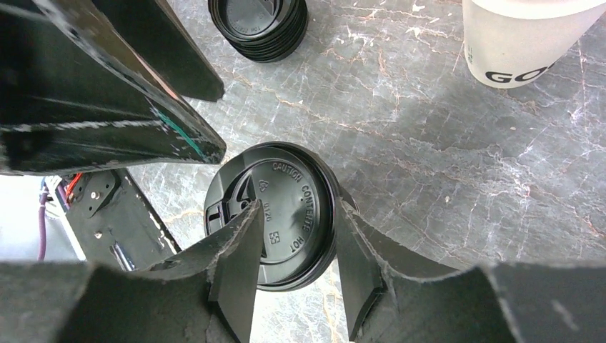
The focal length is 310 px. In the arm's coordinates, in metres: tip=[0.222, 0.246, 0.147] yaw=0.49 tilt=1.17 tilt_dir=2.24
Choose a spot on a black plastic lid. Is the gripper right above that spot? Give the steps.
Black plastic lid: pixel (279, 174)
Spot straight below the gripper: (312, 211)
Gap right in the picture: about -0.019 m
Gap up in the picture: about 0.022 m
Picture right, in the arm's axes = (cos(yaw), sin(yaw)) = (cos(0.49), sin(0.49)) = (0.882, 0.471)
Picture up, in the arm's axes = (-sin(yaw), cos(yaw)) = (-0.471, 0.882)
Move = gap right * picture right + gap up * picture up = -0.019 * (0.882, 0.471) + 0.022 * (-0.471, 0.882) = (-0.027, 0.010) m
Target = tip + move = (0.222, 0.246) + (-0.027, 0.010) = (0.195, 0.256) m
Length of the move = sqrt((-0.027)^2 + 0.010^2) = 0.029 m
Lined up (within 0.02 m)? 0.029 >= 0.02, so no
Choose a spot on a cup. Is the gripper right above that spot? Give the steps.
Cup: pixel (522, 32)
Spot straight below the gripper: (312, 211)
Gap right in the picture: about 0.115 m
Gap up in the picture: about 0.094 m
Picture right, in the arm's axes = (cos(yaw), sin(yaw)) = (cos(0.49), sin(0.49)) = (0.882, 0.471)
Picture up, in the arm's axes = (-sin(yaw), cos(yaw)) = (-0.471, 0.882)
Move = gap right * picture right + gap up * picture up = 0.115 * (0.882, 0.471) + 0.094 * (-0.471, 0.882) = (0.057, 0.137) m
Target = tip + move = (0.222, 0.246) + (0.057, 0.137) = (0.279, 0.383) m
Length of the move = sqrt(0.057^2 + 0.137^2) = 0.148 m
Lined up (within 0.02 m)? 0.148 >= 0.02, so no
